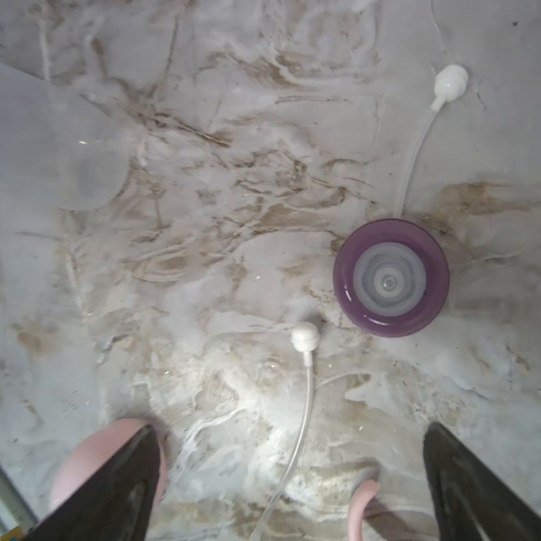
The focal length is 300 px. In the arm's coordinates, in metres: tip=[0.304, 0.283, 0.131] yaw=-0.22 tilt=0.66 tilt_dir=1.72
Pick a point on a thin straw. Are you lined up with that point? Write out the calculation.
Thin straw: pixel (309, 399)
Where the gripper would land if lowered vertically: (340, 377)
Gap right in the image ~ -0.021 m
Gap up in the image ~ -0.014 m
Image right, in the arm's axes = (cos(yaw), sin(yaw)) = (cos(-0.22), sin(-0.22)) = (0.976, -0.218)
Image up, in the arm's axes = (-sin(yaw), cos(yaw)) = (0.218, 0.976)
Move = gap right * image right + gap up * image up = -0.021 * (0.976, -0.218) + (-0.014) * (0.218, 0.976) = (-0.024, -0.009) m
New position = tip + move = (0.304, 0.283) + (-0.024, -0.009) = (0.280, 0.274) m
Length of the move = sqrt((-0.024)**2 + (-0.009)**2) = 0.026 m
Lined up (within 0.02 m)? 0.026 >= 0.02, so no
